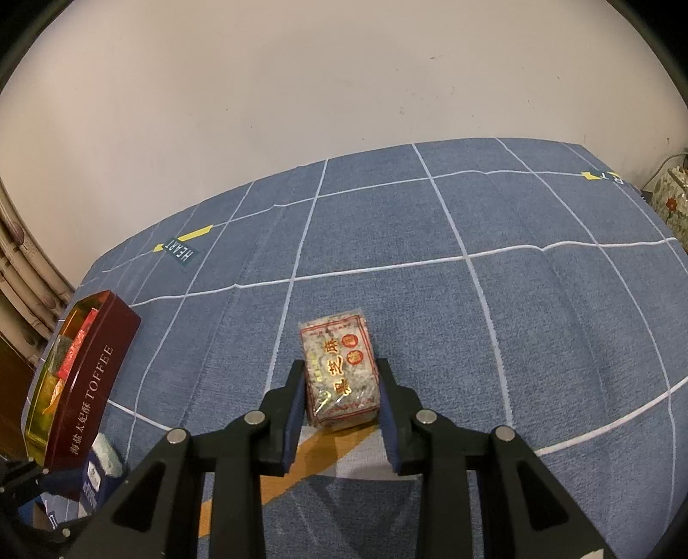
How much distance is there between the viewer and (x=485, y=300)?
13.5 cm

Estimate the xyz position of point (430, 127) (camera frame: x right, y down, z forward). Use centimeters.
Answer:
(12.7, -23.4, 29.3)

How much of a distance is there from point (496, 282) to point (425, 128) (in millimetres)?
273

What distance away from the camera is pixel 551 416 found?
0.083 m

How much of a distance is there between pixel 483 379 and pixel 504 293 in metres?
0.056

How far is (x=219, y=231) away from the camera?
11.88 inches

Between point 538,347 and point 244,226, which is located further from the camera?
point 244,226

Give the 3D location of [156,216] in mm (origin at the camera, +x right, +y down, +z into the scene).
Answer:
(-392, -174, 451)

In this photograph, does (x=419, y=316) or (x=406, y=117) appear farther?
(x=406, y=117)

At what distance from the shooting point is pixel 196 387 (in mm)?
154

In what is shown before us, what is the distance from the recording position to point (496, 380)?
106mm

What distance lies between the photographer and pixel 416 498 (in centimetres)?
8.4

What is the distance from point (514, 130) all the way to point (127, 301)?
0.598 meters

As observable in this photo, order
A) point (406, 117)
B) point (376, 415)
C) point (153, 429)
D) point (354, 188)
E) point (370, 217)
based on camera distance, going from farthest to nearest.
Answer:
point (406, 117), point (354, 188), point (370, 217), point (153, 429), point (376, 415)

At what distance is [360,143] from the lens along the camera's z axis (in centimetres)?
32.8

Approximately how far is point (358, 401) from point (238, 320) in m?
0.120

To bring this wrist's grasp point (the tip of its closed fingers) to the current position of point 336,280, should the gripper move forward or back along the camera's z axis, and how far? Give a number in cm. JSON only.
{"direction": "forward", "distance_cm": 5.3}

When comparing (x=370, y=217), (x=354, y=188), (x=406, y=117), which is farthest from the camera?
(x=406, y=117)

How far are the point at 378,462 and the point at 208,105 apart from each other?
1.514 ft

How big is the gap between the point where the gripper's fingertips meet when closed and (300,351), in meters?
0.033

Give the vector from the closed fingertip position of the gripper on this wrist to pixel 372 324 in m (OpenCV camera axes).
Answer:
(0.018, -0.021, 0.020)

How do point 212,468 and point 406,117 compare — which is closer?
point 212,468

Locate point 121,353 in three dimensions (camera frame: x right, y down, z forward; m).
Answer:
(-0.223, 0.057, 0.200)

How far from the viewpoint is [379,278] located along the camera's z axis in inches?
6.72

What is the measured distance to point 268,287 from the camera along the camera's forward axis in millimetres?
199

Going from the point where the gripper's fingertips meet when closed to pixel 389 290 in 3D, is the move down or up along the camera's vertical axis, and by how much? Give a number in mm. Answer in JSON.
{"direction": "up", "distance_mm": 41}

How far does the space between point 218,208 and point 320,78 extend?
0.795 ft
